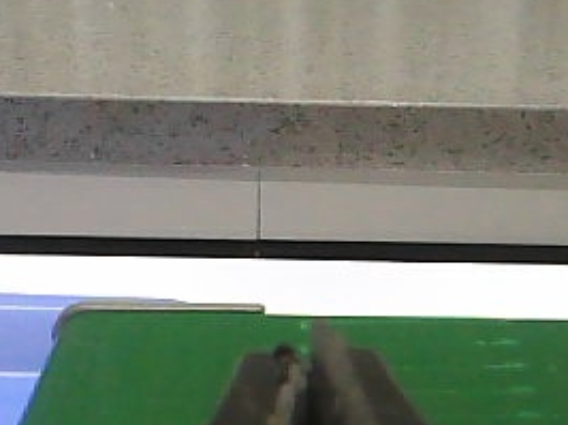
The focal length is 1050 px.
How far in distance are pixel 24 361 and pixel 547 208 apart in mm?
295

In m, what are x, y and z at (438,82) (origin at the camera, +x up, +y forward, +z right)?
(0.074, 0.593, 0.088)

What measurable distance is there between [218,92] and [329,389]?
1.561ft

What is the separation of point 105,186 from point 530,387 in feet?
1.00

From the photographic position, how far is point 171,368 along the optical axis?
1.211 ft

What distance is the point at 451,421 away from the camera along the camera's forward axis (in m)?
0.34

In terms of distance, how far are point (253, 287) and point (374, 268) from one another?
0.232 feet

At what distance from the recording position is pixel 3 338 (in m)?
0.48

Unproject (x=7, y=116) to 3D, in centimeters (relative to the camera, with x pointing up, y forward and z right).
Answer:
(5.1, 56.5, -14.8)

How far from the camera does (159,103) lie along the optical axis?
559 millimetres

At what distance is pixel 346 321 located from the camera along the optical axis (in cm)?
40.0

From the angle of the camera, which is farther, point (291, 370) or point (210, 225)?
point (210, 225)

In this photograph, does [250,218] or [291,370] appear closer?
[291,370]

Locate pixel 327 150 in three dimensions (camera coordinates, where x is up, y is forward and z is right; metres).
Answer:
(0.034, 0.569, 0.024)

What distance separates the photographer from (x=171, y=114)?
0.56 meters

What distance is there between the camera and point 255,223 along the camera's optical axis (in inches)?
23.61

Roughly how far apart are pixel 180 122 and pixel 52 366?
21.8 cm

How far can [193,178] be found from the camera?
584 mm

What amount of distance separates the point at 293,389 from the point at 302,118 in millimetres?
464

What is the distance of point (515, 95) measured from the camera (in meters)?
0.57
